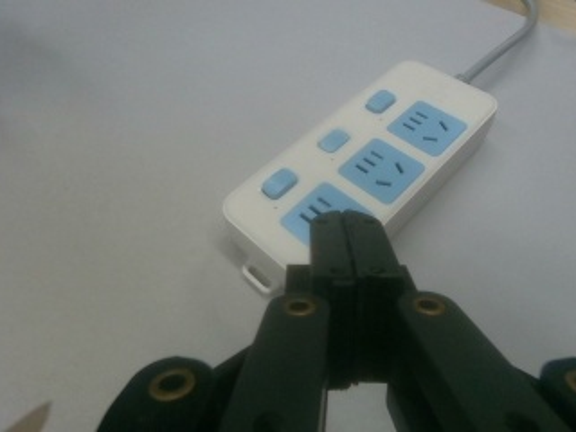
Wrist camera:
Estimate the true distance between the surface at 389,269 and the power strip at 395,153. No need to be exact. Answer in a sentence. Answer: The vector from the surface at 389,269 to the power strip at 395,153 has a length of 140 millimeters.
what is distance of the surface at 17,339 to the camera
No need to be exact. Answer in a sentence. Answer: From the look of it, the surface at 17,339 is 199 millimeters from the camera.
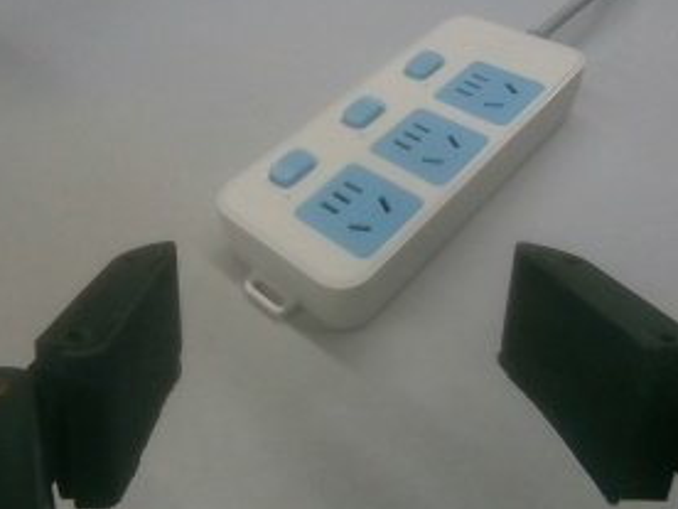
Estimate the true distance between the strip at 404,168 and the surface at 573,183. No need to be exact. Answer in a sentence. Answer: The vector from the strip at 404,168 to the surface at 573,183 has a length of 83 millimeters.
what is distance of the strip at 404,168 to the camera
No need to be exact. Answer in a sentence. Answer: From the look of it, the strip at 404,168 is 203 millimeters from the camera.
